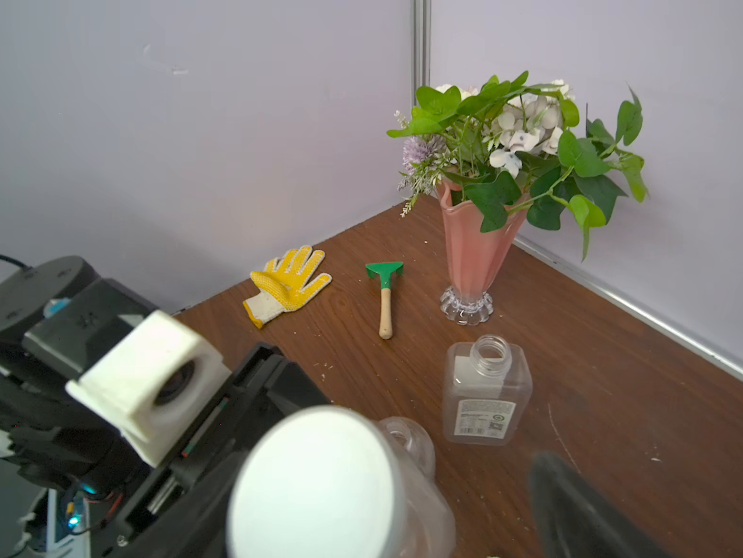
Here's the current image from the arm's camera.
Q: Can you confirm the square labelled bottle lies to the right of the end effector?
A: yes
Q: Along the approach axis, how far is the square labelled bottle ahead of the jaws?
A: 196 mm
